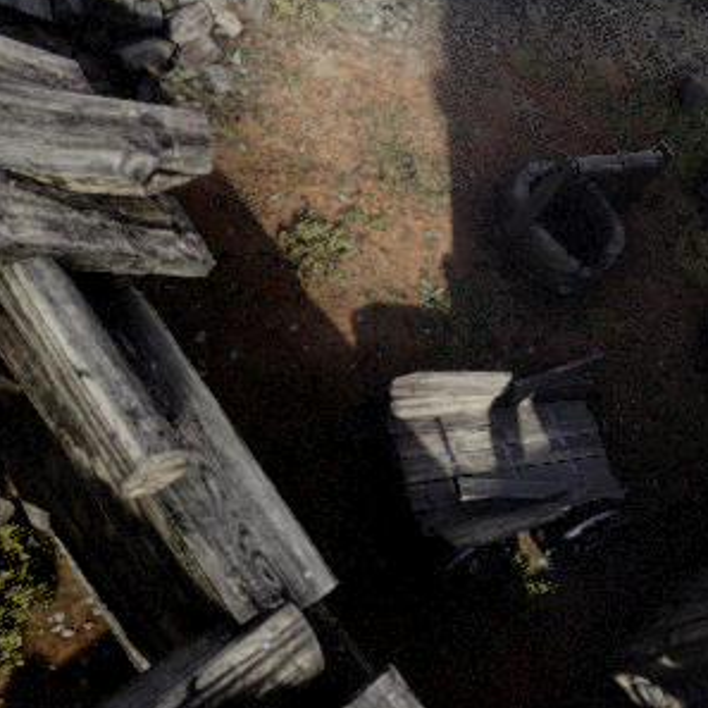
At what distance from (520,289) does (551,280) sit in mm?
512

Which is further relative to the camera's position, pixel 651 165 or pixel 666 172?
pixel 666 172

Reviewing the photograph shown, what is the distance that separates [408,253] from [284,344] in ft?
8.21

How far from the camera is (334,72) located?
12.4 m

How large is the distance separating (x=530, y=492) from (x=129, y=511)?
6294 mm

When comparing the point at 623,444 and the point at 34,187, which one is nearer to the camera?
the point at 34,187

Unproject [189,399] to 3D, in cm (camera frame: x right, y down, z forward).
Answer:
(-60, 19, 301)

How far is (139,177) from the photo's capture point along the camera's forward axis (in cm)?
298

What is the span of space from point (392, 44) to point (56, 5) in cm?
509

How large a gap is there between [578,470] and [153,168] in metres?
7.48

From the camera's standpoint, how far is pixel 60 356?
2.51 metres

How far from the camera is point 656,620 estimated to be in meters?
8.64

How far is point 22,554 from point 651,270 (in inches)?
400

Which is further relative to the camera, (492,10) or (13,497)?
(492,10)

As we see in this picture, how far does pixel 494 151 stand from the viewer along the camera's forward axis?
12720 millimetres

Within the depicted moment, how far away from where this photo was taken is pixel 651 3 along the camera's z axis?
642 inches

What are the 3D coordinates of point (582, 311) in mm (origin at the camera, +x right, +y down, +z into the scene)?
(3596, -632, 11533)

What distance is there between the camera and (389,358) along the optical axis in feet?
33.3

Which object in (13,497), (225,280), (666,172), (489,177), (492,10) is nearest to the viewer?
(13,497)

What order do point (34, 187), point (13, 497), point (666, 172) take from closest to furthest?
1. point (34, 187)
2. point (13, 497)
3. point (666, 172)

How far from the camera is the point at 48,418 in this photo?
333cm

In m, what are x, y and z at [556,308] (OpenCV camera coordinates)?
(3.17, -0.66, 11.51)

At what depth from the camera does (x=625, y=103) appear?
14404 mm
